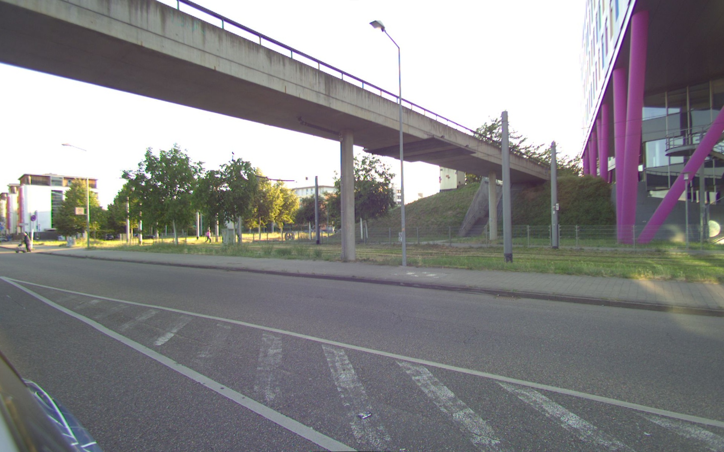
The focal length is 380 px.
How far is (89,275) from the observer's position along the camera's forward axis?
13.7 m

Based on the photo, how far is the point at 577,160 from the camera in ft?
221

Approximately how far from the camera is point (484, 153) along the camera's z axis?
25837mm

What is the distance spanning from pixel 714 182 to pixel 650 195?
13.0ft

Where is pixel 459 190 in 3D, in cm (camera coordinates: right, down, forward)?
(1249, -410, 4569)

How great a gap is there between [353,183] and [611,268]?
10604mm

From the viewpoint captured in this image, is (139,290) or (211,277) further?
(211,277)

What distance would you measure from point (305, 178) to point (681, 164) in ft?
96.9

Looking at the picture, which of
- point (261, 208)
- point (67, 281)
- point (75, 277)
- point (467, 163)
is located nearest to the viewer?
point (67, 281)

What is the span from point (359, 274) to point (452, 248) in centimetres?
1446

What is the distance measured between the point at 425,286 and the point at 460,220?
3063 centimetres

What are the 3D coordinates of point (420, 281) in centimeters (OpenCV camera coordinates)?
(183, 157, 1075)

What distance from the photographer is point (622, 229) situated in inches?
1005

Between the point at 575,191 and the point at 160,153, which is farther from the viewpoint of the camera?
the point at 575,191

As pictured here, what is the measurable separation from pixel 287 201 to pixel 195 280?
47.2m

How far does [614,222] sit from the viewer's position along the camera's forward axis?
99.3ft

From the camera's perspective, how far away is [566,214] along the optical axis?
32.7 metres

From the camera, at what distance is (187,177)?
2752 centimetres

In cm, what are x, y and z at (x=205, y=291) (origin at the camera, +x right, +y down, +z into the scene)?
(-383, 165, 957)

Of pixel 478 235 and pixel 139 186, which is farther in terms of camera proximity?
pixel 478 235

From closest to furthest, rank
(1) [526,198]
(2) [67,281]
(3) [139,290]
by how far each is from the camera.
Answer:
(3) [139,290] < (2) [67,281] < (1) [526,198]

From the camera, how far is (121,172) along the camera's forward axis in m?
26.5

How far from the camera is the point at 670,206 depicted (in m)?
23.8
